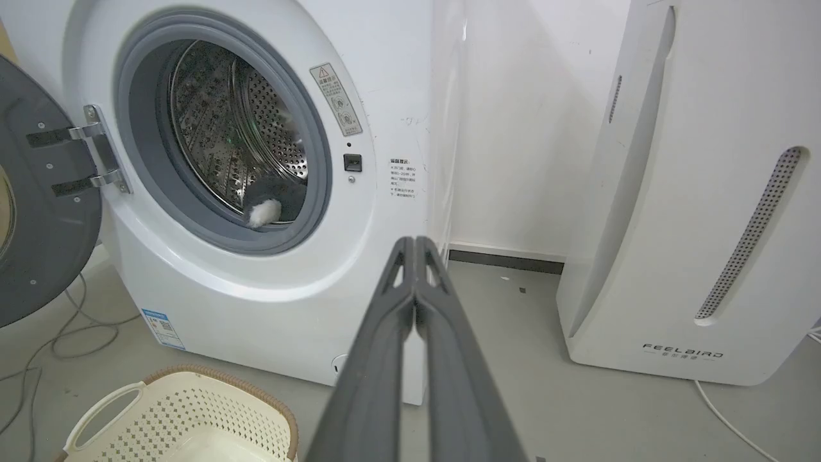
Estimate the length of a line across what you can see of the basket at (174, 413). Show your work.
Real size ≈ 29.5 cm
Edges: (85, 413), (292, 413)
Size in the image = 292 - 85 = 207 px
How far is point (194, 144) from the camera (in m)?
0.57
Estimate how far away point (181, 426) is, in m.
0.55
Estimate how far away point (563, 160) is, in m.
0.81
